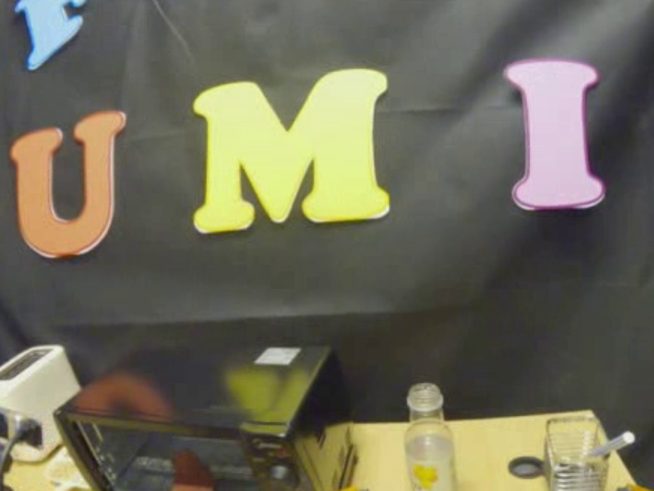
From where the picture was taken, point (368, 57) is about 81.4 centimeters away.
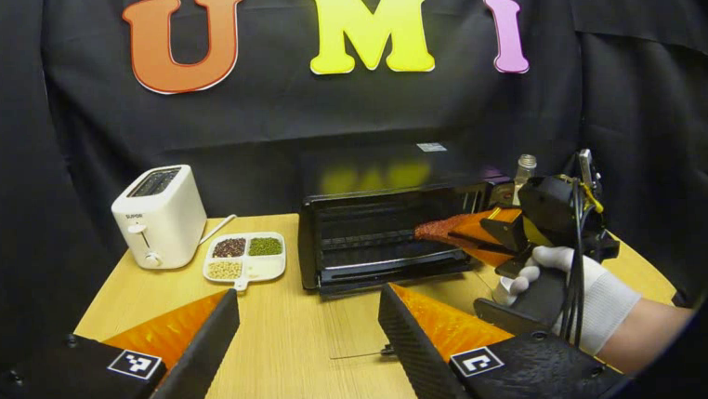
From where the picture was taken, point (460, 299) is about 42.9 centimeters away.
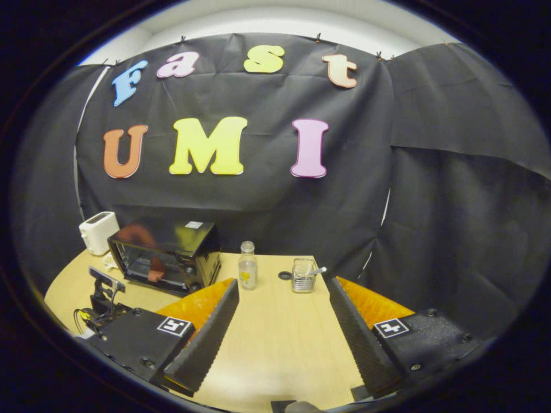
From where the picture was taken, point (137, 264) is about 50.1 centimeters away.
